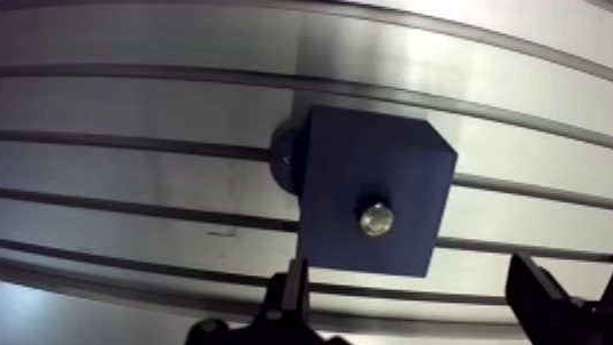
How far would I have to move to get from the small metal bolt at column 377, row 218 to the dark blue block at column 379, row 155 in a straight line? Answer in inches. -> 1.2 in
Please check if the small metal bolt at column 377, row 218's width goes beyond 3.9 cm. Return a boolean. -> false
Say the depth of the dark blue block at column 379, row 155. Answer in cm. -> 21.2 cm
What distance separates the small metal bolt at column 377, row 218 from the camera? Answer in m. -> 0.215 m
